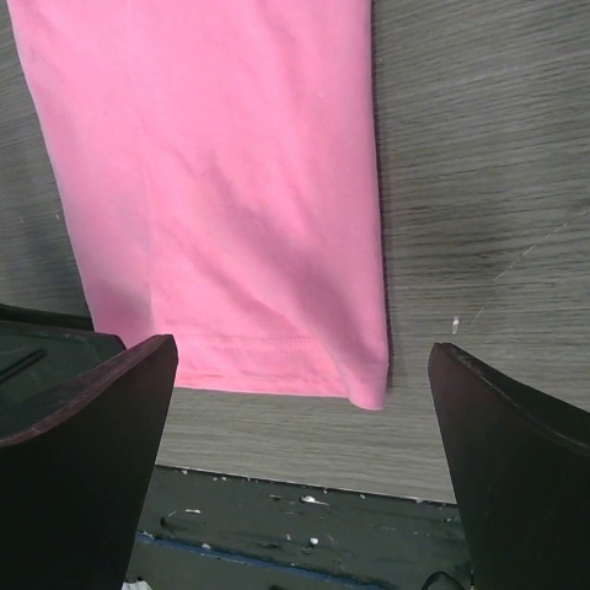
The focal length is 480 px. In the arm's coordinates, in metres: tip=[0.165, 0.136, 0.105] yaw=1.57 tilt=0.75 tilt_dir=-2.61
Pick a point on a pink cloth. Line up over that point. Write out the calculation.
Pink cloth: at (207, 125)
Spot straight below the gripper: (381, 292)
Gap right in the picture: about -0.095 m
Gap up in the picture: about 0.077 m
Picture right, in the arm's axes = (cos(yaw), sin(yaw)) = (cos(1.57), sin(1.57)) = (0.001, 1.000)
Picture up, in the arm's axes = (-sin(yaw), cos(yaw)) = (-1.000, 0.001)
Move = gap right * picture right + gap up * picture up = -0.095 * (0.001, 1.000) + 0.077 * (-1.000, 0.001) = (-0.077, -0.095) m
Target = tip + move = (0.165, 0.136) + (-0.077, -0.095) = (0.088, 0.041) m
Distance to move = sqrt((-0.077)^2 + (-0.095)^2) = 0.122 m
Lined up before the move (within 0.02 m)? 0.122 >= 0.02, so no
